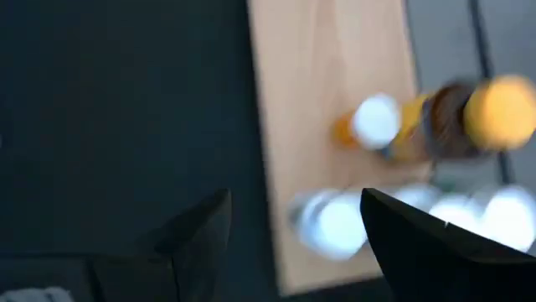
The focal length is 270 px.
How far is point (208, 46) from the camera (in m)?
0.35
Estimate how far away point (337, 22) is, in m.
0.33
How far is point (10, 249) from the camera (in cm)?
29.4
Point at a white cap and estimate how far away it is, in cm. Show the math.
Location: (377, 117)
Opposite edges: (366, 99), (388, 144)
Size in the image = √((388 - 366)² + (144 - 99)²) = 50 px
True size ≈ 4.7 cm
Depth = focal length · true size / size in the image = 270 · 4.7 / 50 = 25.4 cm
